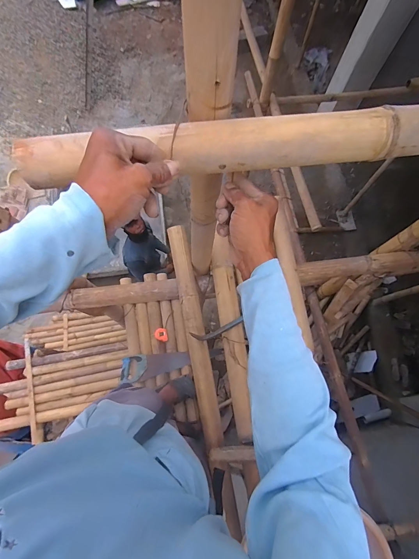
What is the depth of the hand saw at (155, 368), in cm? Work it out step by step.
Opposite edges: (121, 372), (189, 356)
Physical span ≈ 34.5 cm
Span in pixels = √((189 - 121)² + (372 - 356)²) = 70 px
Focal length ≈ 300 px
Depth = focal length × physical span / span in pixels = 300 × 34.5 / 70 = 147.9 cm
